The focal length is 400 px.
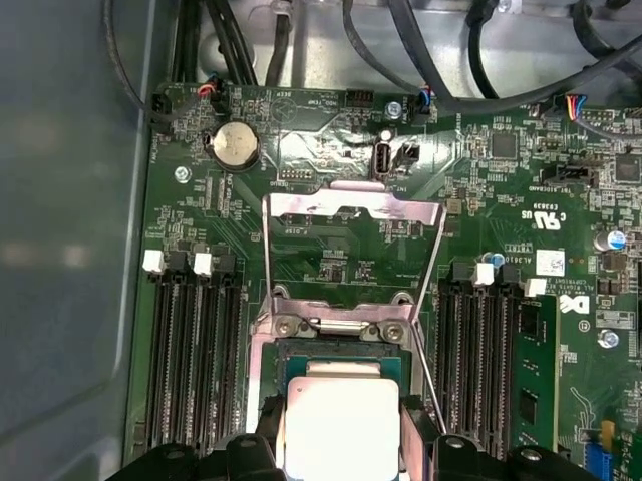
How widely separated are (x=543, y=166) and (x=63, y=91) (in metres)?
0.19

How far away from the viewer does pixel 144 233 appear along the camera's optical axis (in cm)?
17.8

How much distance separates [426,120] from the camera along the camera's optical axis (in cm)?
17.8

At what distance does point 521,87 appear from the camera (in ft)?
0.65

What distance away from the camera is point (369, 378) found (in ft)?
0.49

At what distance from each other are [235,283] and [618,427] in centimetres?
17.4

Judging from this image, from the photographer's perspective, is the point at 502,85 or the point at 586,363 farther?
the point at 502,85

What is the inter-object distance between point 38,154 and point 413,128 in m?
0.14

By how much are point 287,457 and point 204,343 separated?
0.06 m

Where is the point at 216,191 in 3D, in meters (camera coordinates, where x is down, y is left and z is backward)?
(-0.024, 0.046, -0.180)

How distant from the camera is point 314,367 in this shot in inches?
6.01

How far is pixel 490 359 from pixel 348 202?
3.92 inches

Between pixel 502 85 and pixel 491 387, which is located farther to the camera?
pixel 502 85

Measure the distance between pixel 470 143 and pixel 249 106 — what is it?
10.4cm

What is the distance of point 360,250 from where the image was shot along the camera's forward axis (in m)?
0.18

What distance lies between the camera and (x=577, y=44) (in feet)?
0.66

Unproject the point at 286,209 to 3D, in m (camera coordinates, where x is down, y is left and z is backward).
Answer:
(-0.012, 0.011, -0.133)

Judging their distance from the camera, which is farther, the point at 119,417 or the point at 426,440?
the point at 119,417

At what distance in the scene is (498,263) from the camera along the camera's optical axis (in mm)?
170

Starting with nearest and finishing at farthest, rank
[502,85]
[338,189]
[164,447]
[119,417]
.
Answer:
[164,447] → [338,189] → [119,417] → [502,85]

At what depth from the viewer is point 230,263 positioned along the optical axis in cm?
16.1

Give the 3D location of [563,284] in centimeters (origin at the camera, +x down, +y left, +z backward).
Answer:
(1.8, -11.0, -17.8)

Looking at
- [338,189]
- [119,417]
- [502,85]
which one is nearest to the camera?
[338,189]
